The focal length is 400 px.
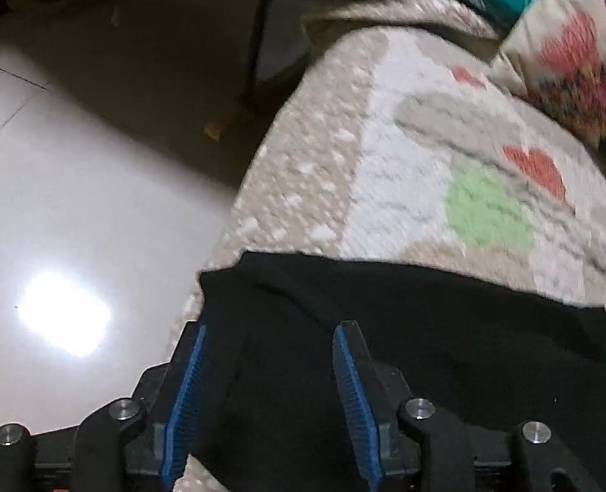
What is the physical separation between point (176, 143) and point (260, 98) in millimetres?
165

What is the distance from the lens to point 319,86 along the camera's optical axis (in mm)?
346

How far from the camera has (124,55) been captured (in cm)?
70.4

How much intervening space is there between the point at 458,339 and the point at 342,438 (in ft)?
0.317

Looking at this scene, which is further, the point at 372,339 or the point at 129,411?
the point at 372,339

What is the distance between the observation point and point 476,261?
25.4 centimetres

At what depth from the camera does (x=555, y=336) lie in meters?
0.237

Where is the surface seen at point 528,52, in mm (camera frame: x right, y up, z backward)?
(258, 211, -354)

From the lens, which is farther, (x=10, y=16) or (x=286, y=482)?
(x=10, y=16)

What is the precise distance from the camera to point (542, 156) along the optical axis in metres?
0.349

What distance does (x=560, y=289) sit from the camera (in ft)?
0.917

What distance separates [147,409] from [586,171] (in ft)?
1.616

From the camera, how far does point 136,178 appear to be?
0.591m

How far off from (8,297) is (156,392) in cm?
51.8

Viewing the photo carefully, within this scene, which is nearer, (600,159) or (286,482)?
(286,482)

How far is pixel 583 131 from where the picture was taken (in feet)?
1.222

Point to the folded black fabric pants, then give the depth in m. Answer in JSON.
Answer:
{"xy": [435, 375], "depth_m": 0.197}

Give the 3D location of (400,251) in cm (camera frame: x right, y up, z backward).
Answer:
(6.1, -0.4, -24.3)
